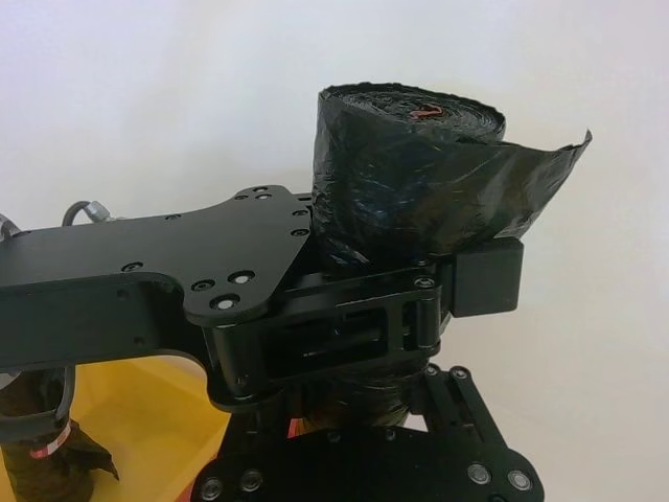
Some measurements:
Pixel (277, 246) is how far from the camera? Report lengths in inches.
around 4 in

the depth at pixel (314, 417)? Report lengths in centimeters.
around 13 cm

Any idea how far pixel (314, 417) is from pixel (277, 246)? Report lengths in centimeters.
around 6 cm

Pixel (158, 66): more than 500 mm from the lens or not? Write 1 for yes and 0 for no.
0

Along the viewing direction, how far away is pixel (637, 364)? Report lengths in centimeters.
around 22 cm

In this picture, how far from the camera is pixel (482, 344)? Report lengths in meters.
around 0.26 m

